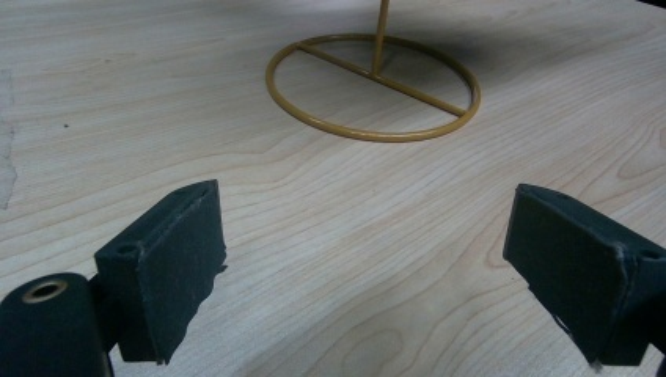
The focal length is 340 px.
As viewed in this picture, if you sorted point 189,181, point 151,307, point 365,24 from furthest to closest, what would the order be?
point 365,24, point 189,181, point 151,307

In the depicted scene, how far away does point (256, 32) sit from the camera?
0.316 m

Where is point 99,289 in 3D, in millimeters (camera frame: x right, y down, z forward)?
(-43, 18, 62)

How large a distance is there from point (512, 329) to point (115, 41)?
34.6 cm

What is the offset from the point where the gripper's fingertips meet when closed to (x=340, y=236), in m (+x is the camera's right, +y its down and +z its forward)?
(-0.006, 0.014, 0.041)

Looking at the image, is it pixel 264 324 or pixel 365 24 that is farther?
pixel 365 24

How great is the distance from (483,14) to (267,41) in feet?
0.853

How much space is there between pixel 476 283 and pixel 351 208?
0.064 meters

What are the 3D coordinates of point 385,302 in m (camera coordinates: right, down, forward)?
(0.020, 0.044, 0.132)

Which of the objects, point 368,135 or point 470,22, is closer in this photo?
point 368,135

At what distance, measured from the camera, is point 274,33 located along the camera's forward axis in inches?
12.48

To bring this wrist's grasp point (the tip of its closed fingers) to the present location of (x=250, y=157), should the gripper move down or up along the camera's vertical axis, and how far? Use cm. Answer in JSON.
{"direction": "up", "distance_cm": 2.5}

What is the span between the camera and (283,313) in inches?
4.99

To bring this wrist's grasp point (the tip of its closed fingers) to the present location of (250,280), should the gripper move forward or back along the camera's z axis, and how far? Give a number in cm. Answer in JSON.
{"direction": "forward", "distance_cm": 2.2}

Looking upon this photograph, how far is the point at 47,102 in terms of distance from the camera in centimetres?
21.5

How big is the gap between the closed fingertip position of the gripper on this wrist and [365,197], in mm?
60

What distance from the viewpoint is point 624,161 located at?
0.208 metres

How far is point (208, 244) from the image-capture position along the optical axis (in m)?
0.087

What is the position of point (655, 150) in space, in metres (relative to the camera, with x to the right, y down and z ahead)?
(0.208, -0.025, 0.218)

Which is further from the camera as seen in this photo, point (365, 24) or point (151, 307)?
point (365, 24)

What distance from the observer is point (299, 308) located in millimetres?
129

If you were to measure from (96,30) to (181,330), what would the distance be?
1.091 ft

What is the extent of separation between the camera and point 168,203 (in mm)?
81

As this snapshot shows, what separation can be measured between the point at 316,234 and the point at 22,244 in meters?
0.122

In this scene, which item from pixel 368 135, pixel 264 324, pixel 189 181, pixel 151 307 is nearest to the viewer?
pixel 151 307

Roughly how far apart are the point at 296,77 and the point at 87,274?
0.608 feet

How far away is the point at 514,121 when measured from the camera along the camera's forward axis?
0.233m
